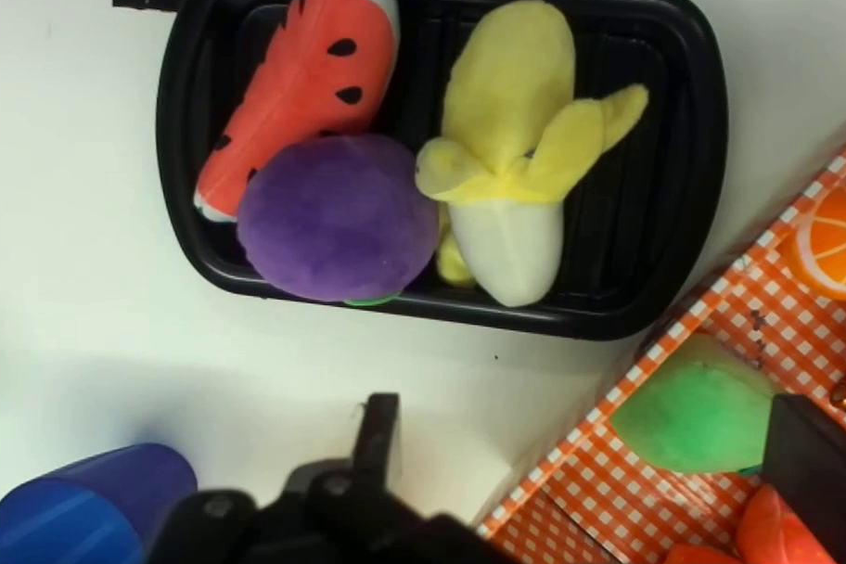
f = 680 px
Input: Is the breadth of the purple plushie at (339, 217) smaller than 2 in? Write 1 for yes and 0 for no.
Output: 0
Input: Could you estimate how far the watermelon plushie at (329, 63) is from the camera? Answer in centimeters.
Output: About 27.6 cm
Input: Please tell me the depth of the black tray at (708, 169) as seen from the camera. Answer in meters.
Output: About 0.295 m
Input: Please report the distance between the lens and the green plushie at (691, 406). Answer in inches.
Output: About 11.3 in
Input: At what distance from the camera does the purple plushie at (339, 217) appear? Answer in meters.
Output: About 0.269 m
